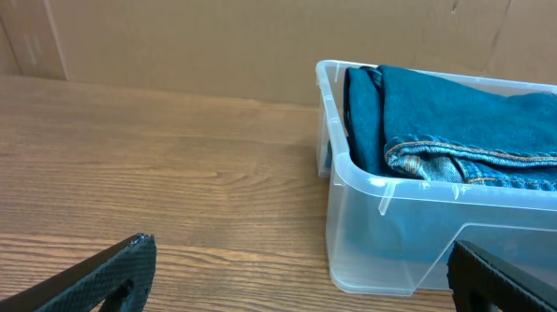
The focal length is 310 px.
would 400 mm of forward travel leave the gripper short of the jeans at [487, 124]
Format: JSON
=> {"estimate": false}
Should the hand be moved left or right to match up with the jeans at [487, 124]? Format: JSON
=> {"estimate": "right"}
